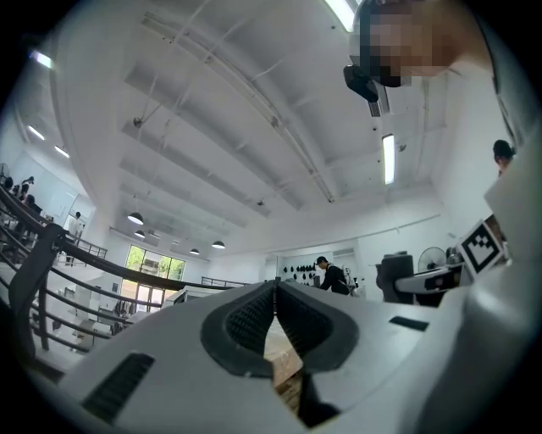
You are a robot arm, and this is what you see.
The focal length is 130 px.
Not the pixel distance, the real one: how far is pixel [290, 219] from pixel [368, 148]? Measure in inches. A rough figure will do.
Around 125 inches
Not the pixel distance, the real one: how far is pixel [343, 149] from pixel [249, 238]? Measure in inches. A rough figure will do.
Around 185 inches
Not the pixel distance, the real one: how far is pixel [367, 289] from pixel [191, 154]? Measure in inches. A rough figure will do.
Around 219 inches
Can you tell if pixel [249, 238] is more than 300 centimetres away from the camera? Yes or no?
Yes
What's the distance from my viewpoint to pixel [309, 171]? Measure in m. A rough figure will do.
Around 2.84 metres
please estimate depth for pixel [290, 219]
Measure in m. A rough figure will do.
Around 4.54 metres
